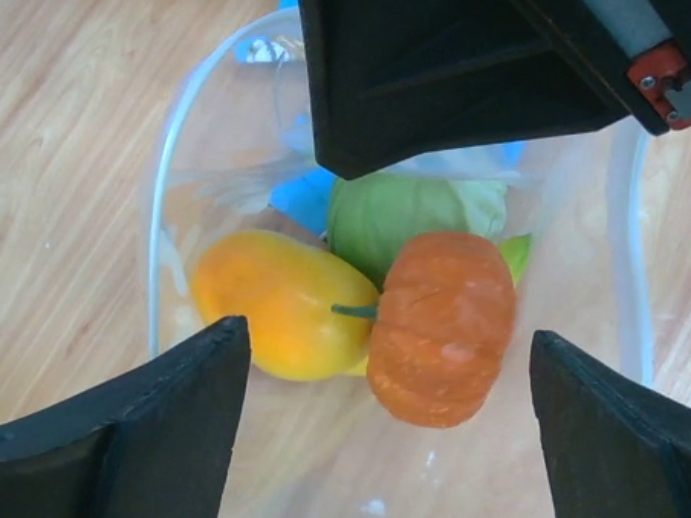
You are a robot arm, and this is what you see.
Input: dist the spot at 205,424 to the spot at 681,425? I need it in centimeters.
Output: 8.5 centimeters
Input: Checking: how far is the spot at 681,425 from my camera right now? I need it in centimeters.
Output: 8.2 centimeters
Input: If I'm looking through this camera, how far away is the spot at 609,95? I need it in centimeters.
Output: 9.9 centimeters
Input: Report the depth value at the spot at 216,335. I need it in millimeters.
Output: 132 millimeters
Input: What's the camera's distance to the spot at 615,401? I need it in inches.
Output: 3.6 inches
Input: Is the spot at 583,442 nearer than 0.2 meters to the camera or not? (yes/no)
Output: yes
